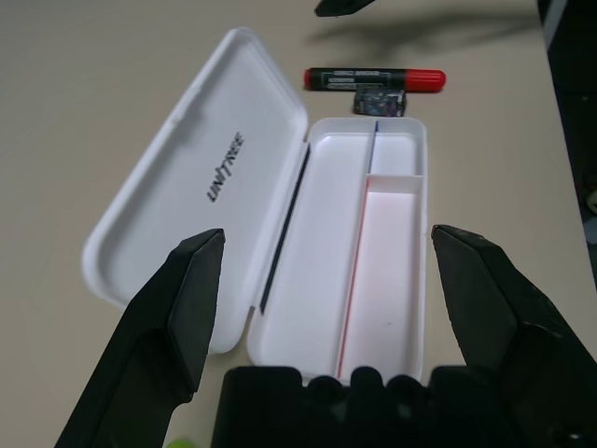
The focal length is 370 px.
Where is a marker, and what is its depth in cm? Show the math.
Position in the image: (411, 79)
Endpoints: (304, 78), (445, 81)
Apparent size = sqrt((445 - 304)^2 + (81 - 78)^2) = 141 px
Physical size ≈ 12.7 cm
Depth = focal length * physical size / apparent size = 370 * 12.7 / 141 = 33.3 cm
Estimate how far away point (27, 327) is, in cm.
22.3
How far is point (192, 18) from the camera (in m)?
0.509
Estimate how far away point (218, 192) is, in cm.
20.5
